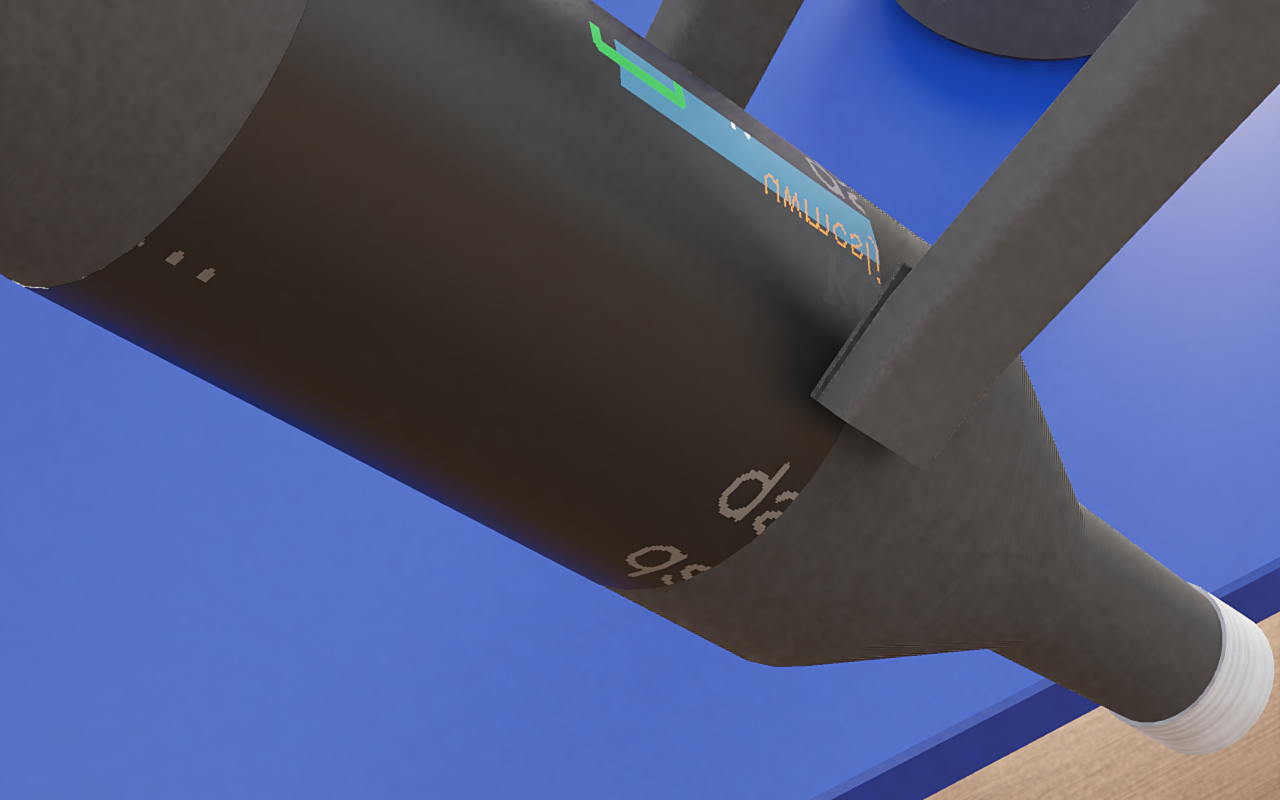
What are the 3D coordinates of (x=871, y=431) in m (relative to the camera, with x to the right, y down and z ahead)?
(0.034, 0.005, 0.368)

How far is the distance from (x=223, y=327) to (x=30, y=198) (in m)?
0.03

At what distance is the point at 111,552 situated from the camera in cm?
73.8

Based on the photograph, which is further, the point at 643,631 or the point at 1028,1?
the point at 1028,1

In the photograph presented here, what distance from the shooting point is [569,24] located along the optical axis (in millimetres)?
350

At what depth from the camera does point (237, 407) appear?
0.78 m

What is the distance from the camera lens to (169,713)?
0.70 metres

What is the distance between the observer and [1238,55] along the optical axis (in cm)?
35.4

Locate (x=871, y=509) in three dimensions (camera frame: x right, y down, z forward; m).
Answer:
(0.035, 0.017, 0.387)

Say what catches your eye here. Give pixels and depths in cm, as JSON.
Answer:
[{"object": "bottle", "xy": [572, 326], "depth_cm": 34.7}]

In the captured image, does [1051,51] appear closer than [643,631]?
No

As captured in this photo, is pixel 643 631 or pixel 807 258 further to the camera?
pixel 643 631

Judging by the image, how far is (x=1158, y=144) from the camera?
35.8 centimetres

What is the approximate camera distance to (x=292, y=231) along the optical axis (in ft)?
1.05

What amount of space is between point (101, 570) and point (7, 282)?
13.2 centimetres

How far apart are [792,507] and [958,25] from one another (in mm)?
577

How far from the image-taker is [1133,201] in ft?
1.19

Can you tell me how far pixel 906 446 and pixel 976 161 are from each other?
1.741 ft
